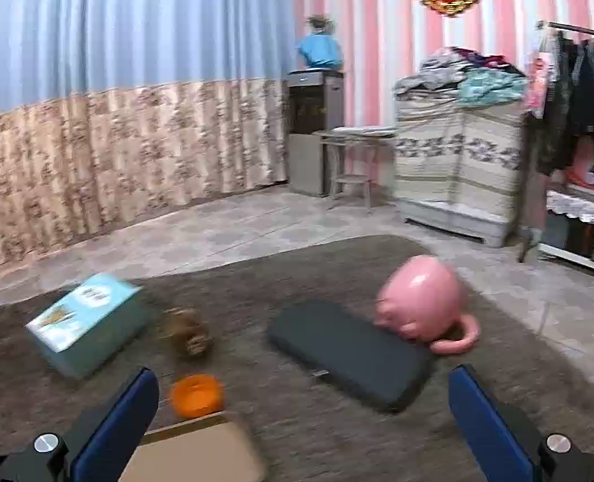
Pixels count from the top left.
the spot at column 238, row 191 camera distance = 288.5 cm
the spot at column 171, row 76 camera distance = 220.3 cm
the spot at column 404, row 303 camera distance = 30.8 cm
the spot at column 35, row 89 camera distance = 154.7 cm
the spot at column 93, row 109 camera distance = 187.2 cm
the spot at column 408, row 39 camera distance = 222.7 cm
